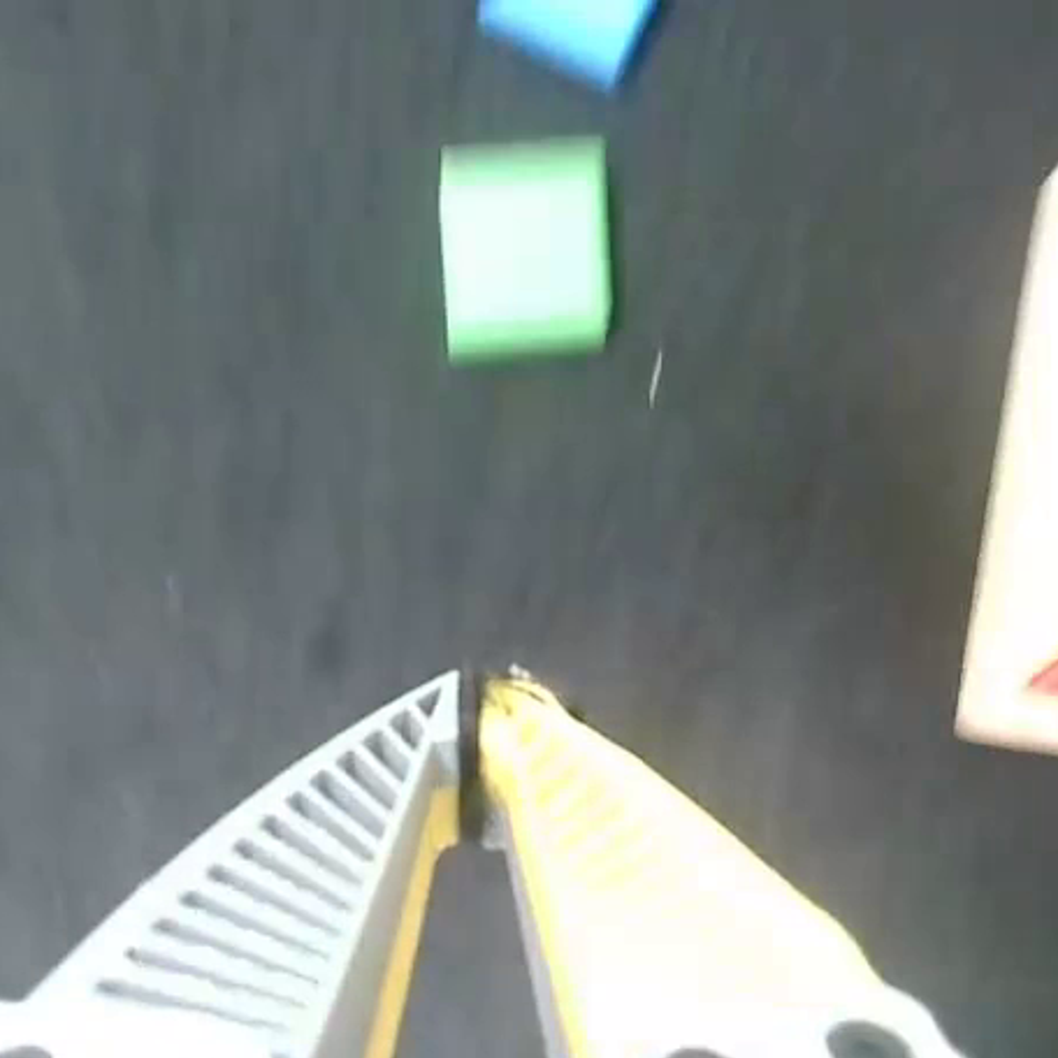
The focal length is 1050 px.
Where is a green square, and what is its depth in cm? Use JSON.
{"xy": [527, 261], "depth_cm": 23.0}
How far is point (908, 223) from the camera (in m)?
0.23
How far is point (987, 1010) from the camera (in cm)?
23.5
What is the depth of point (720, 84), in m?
0.24
